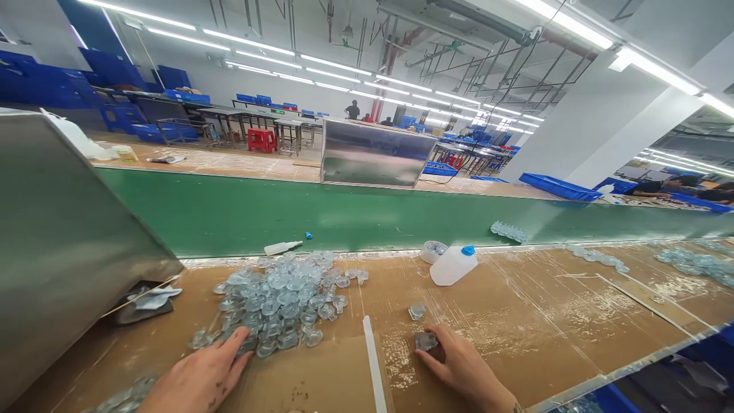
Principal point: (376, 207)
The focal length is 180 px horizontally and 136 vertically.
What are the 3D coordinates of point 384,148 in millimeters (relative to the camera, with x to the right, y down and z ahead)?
(40, -407, 935)

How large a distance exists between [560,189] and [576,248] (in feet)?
5.250

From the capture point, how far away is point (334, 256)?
518 mm

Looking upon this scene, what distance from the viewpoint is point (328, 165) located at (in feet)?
3.147

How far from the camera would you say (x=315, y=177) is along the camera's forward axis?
1.058 meters

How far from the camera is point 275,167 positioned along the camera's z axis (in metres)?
1.093

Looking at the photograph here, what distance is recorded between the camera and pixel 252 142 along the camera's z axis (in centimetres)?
336.6

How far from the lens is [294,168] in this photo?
1125 mm

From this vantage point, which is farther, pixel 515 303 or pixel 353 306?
pixel 515 303

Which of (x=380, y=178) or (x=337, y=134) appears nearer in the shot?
(x=337, y=134)

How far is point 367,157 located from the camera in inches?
37.81

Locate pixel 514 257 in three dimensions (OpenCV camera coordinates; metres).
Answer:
(0.533, 0.257, 0.697)

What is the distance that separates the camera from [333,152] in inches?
35.98

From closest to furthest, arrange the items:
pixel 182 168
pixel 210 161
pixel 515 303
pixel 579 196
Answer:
pixel 515 303 < pixel 182 168 < pixel 210 161 < pixel 579 196

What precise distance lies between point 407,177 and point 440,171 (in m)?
1.665

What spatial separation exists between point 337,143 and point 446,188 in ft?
2.890

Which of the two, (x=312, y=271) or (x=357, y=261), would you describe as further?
(x=357, y=261)

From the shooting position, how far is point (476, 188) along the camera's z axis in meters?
1.497

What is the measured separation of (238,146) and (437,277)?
14.896 feet

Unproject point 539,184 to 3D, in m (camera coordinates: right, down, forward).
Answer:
(1.877, -0.360, 2.069)

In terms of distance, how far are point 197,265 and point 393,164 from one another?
94.8cm

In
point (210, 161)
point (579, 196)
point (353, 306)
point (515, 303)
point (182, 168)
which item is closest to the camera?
point (353, 306)

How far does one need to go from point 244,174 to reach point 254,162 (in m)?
0.275
